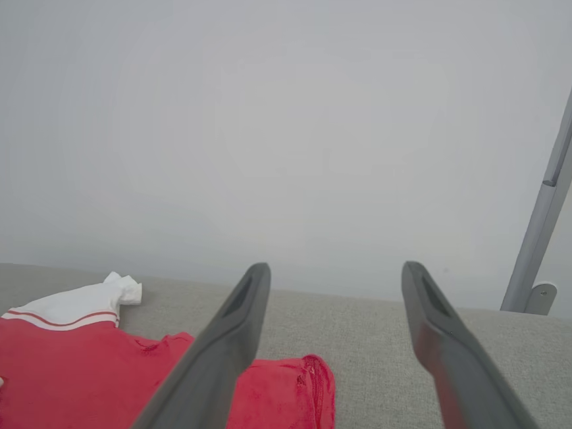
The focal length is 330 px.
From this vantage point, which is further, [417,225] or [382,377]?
[417,225]

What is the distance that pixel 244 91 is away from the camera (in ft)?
1.537

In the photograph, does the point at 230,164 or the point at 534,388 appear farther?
the point at 230,164

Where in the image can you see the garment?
[72, 375]

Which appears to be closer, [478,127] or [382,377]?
[382,377]

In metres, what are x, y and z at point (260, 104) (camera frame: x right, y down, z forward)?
(-0.035, -0.158, 0.473)

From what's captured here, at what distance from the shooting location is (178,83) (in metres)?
0.487

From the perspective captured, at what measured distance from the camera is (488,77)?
382 millimetres

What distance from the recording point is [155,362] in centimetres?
32.1

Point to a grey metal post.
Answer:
[567, 143]

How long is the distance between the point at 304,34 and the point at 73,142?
41.9 cm

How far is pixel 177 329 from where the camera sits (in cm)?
37.1

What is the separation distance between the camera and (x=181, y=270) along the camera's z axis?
640 millimetres

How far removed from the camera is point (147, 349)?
335 mm

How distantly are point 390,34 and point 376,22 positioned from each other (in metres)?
0.023

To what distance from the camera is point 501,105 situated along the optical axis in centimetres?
39.2

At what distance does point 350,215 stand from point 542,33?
1.147 feet

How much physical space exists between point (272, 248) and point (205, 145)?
0.208m

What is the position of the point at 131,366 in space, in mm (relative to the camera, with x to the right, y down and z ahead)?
(-143, 142, 317)
